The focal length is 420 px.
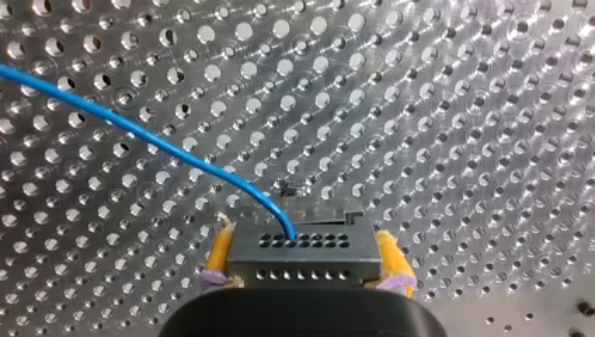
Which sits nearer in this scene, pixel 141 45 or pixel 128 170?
pixel 141 45

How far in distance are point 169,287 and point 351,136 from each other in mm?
161

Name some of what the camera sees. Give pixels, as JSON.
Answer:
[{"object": "connector", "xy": [305, 249]}]

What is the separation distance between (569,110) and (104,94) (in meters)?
0.27

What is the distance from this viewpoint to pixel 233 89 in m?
0.24

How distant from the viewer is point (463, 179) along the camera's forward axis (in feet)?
0.88

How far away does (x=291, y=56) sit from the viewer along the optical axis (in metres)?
0.23

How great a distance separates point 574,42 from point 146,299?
1.022 ft

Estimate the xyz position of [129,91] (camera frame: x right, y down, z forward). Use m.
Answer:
(-0.094, -0.049, 0.235)

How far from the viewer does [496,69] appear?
9.39 inches

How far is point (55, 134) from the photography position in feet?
0.80

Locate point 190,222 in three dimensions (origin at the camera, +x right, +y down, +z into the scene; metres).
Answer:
(-0.070, 0.027, 0.272)

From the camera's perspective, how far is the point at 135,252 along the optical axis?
28.0cm

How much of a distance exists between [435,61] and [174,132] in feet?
0.50

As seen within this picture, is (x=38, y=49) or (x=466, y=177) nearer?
(x=38, y=49)

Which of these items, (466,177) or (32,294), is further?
(32,294)

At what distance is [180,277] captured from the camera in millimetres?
289

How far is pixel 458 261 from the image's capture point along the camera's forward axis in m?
0.29
